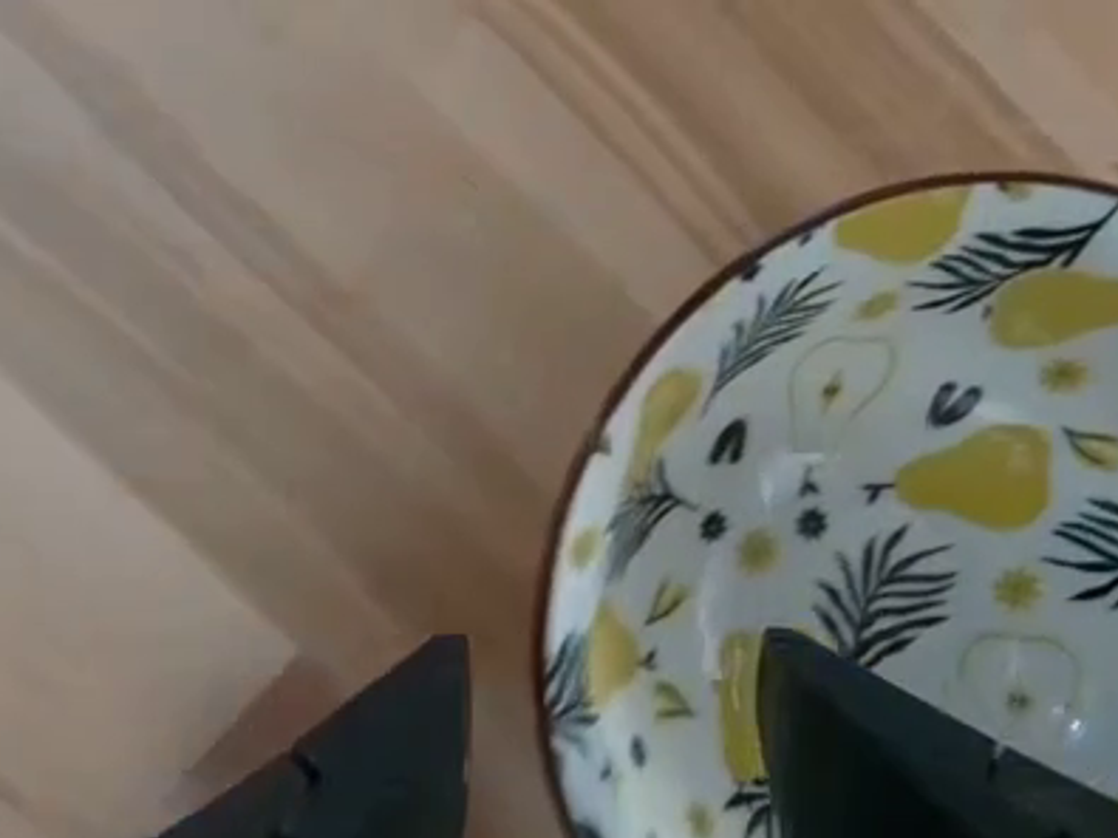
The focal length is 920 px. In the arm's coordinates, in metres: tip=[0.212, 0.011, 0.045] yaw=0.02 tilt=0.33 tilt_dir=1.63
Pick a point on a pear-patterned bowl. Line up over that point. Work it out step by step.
Pear-patterned bowl: pixel (1006, 581)
Where the gripper would land: (601, 601)
Offset right in the image: about 0.066 m
Offset up in the image: about 0.006 m
Image right, in the arm's axes = (cos(yaw), sin(yaw)) = (cos(0.02), sin(0.02)) = (1.000, 0.020)
Image up, in the arm's axes = (-sin(yaw), cos(yaw)) = (-0.020, 1.000)
Move = offset right * image right + offset up * image up = 0.066 * (1.000, 0.020) + 0.006 * (-0.020, 1.000) = (0.066, 0.007) m
Target = tip + move = (0.212, 0.011) + (0.066, 0.007) = (0.278, 0.018) m
Length of the move = sqrt(0.066^2 + 0.007^2) = 0.066 m
Lined up before the move (within 0.02 m)? 0.066 >= 0.02, so no
